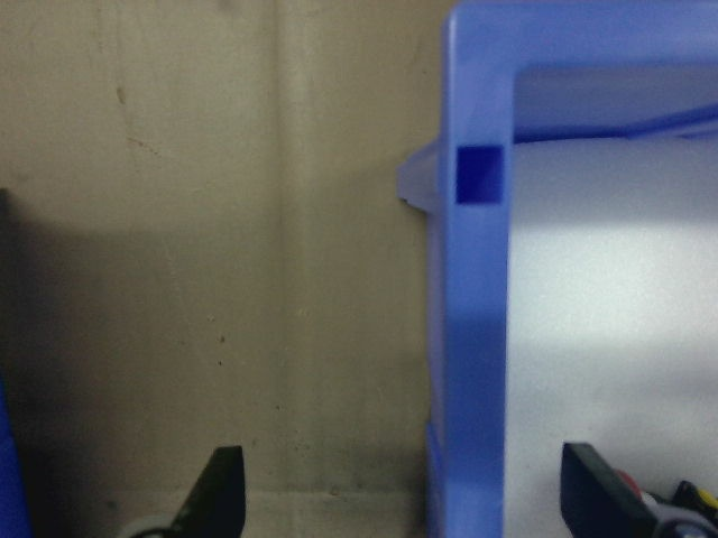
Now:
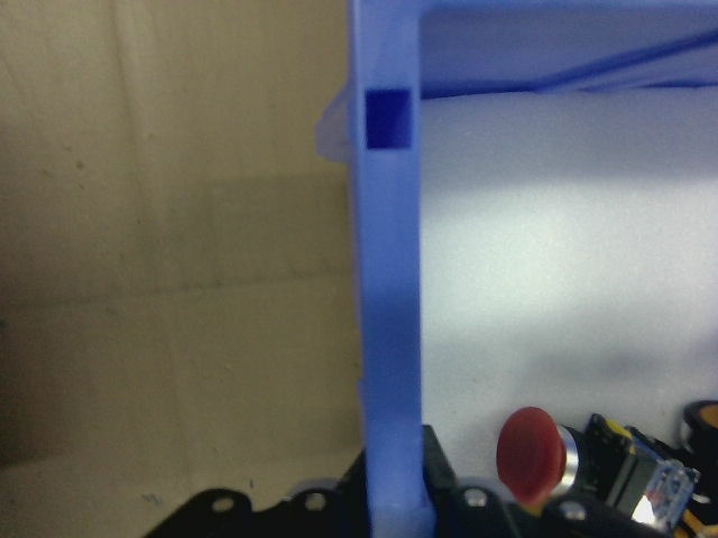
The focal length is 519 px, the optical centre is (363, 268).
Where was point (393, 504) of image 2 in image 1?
moved
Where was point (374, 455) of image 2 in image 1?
moved
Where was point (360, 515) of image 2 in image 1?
on the gripper
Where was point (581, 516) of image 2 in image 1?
on the gripper
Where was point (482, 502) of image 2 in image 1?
on the gripper
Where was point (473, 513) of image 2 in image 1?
on the gripper
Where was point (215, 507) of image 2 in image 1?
on the gripper
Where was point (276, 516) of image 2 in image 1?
on the gripper
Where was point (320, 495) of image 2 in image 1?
on the gripper
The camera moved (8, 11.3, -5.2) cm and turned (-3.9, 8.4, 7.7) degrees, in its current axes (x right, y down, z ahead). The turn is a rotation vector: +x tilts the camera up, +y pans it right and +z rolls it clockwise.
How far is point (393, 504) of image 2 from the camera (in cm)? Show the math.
Match in image 1: it moved, so can't triangulate
Depth ≈ 11.2 cm
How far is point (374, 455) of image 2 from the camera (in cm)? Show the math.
Match in image 1: it moved, so can't triangulate
Depth ≈ 11.1 cm
